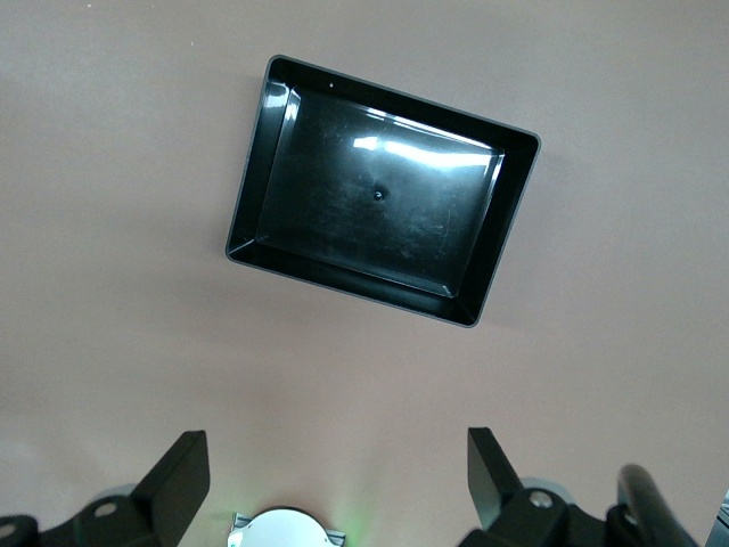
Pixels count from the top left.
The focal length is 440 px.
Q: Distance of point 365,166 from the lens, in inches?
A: 23.8
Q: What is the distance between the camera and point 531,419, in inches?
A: 26.6
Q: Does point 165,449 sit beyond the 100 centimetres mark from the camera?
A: No.
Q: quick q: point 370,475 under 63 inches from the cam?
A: Yes.
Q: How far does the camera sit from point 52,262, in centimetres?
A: 63.8
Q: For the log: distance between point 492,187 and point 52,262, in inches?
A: 25.2
